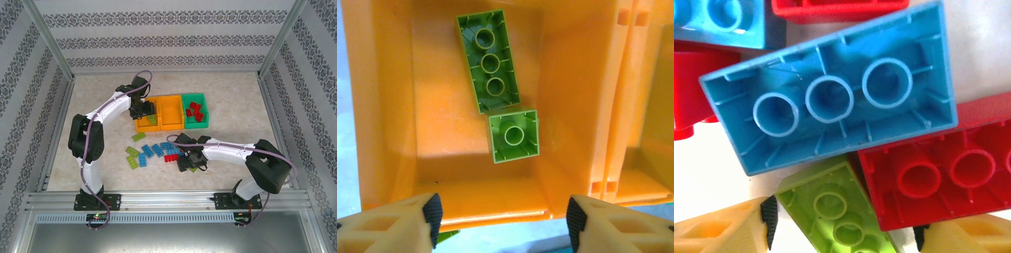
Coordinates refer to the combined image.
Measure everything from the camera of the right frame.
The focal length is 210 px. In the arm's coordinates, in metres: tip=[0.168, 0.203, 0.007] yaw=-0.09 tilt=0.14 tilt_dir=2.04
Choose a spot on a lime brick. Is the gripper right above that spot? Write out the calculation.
Lime brick: at (832, 210)
Going straight down, the gripper lands at: (844, 207)
Offset right in the picture ≈ -0.004 m
Offset up in the picture ≈ 0.006 m
Picture right, in the arm's axes = (cos(yaw), sin(yaw)) = (cos(-0.09), sin(-0.09)) = (0.996, -0.090)
Picture up, in the arm's axes = (-sin(yaw), cos(yaw)) = (0.090, 0.996)
Move = offset right * picture right + offset up * picture up = -0.004 * (0.996, -0.090) + 0.006 * (0.090, 0.996) = (-0.003, 0.006) m
New position = tip + move = (0.168, 0.203) + (-0.003, 0.006) = (0.165, 0.209) m
Length of the move = sqrt((-0.003)^2 + 0.006^2) = 0.007 m
Lined up (within 0.02 m)? 0.007 < 0.02, so yes
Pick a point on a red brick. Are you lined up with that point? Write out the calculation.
Red brick: at (922, 179)
Going straight down, the gripper lands at: (844, 207)
Offset right in the picture ≈ 0.028 m
Offset up in the picture ≈ 0.025 m
Picture right, in the arm's axes = (cos(yaw), sin(yaw)) = (cos(-0.09), sin(-0.09)) = (0.996, -0.090)
Picture up, in the arm's axes = (-sin(yaw), cos(yaw)) = (0.090, 0.996)
Move = offset right * picture right + offset up * picture up = 0.028 * (0.996, -0.090) + 0.025 * (0.090, 0.996) = (0.030, 0.022) m
New position = tip + move = (0.168, 0.203) + (0.030, 0.022) = (0.198, 0.225) m
Length of the move = sqrt(0.030^2 + 0.022^2) = 0.037 m
Lined up (within 0.02 m)? 0.037 >= 0.02, so no
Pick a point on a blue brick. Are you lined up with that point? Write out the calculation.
Blue brick: at (832, 90)
Going straight down, the gripper lands at: (844, 207)
Offset right in the picture ≈ -0.004 m
Offset up in the picture ≈ 0.053 m
Picture right, in the arm's axes = (cos(yaw), sin(yaw)) = (cos(-0.09), sin(-0.09)) = (0.996, -0.090)
Picture up, in the arm's axes = (-sin(yaw), cos(yaw)) = (0.090, 0.996)
Move = offset right * picture right + offset up * picture up = -0.004 * (0.996, -0.090) + 0.053 * (0.090, 0.996) = (0.001, 0.053) m
New position = tip + move = (0.168, 0.203) + (0.001, 0.053) = (0.169, 0.256) m
Length of the move = sqrt(0.001^2 + 0.053^2) = 0.053 m
Lined up (within 0.02 m)? 0.053 >= 0.02, so no
